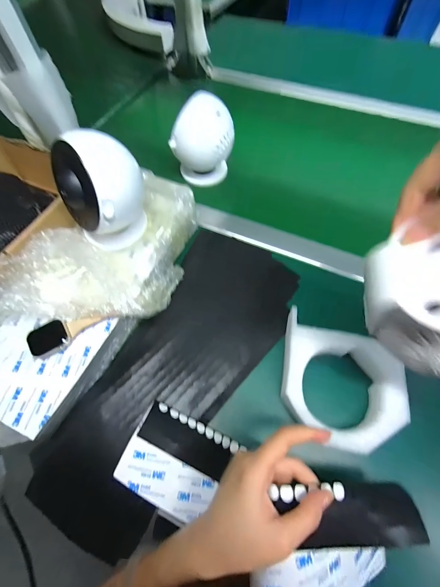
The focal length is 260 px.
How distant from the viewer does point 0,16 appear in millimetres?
288

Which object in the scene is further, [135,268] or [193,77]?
[193,77]

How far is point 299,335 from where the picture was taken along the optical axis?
0.301m

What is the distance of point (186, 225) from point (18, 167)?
35.0 centimetres

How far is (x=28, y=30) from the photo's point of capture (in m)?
0.316

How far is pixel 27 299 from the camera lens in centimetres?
29.5

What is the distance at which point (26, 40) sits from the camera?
12.36 inches

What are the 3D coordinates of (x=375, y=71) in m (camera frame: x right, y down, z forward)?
(0.903, -1.285, 1.522)

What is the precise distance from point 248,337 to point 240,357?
29mm

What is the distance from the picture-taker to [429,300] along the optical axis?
0.153 m

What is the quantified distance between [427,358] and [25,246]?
1.326 feet

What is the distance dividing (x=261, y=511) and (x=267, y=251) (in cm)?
31.2

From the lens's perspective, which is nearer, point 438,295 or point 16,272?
point 438,295

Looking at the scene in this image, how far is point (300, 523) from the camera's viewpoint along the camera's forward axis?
0.183 m

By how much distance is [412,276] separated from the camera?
16.3 centimetres

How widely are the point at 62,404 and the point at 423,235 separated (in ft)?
1.147

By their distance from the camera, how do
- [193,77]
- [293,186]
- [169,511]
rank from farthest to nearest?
[193,77]
[293,186]
[169,511]

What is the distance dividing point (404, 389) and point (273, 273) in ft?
0.669

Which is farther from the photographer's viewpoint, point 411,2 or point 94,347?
point 411,2

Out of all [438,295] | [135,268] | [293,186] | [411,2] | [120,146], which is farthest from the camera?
[411,2]

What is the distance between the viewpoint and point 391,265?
171 mm

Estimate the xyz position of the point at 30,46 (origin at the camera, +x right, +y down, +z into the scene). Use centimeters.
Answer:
(-23.1, -30.1, 32.0)

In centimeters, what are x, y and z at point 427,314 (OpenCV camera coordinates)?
(11.9, 1.2, 15.1)
